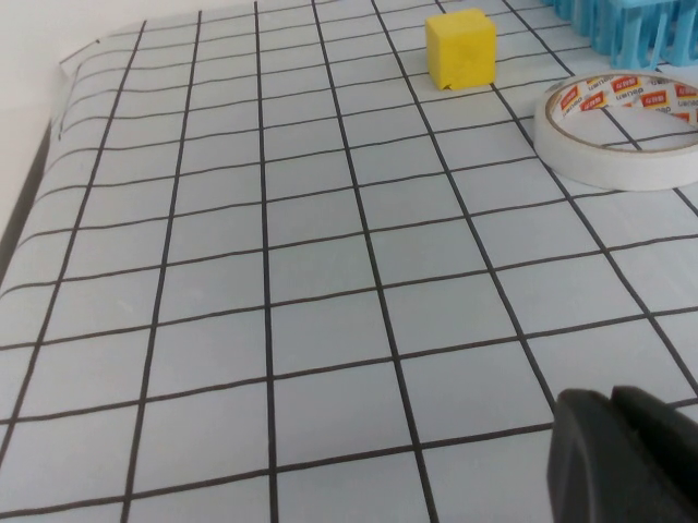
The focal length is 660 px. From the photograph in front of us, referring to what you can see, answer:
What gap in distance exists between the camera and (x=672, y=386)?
10.06 inches

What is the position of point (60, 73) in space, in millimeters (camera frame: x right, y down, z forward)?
(-303, -203, 697)

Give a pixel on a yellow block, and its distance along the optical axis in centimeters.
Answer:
[460, 46], 44.1 centimeters

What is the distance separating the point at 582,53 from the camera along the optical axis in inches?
19.03

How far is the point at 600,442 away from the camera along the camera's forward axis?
0.301ft

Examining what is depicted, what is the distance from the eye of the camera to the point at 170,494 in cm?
24.3

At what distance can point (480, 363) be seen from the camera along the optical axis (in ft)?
0.900

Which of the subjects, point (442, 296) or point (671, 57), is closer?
point (442, 296)

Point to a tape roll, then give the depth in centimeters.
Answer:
[618,130], 39.6 centimeters

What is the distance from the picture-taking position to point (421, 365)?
0.277 metres

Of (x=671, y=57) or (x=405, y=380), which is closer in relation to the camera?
(x=405, y=380)

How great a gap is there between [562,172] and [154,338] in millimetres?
232

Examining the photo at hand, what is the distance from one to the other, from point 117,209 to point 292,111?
0.474 ft

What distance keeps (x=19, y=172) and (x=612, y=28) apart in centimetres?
50.0

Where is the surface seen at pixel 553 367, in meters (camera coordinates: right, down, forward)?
(0.081, 0.040, 0.268)

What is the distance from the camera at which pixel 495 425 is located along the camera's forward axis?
0.250 m

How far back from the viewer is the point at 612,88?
0.408m

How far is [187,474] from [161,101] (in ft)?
1.116
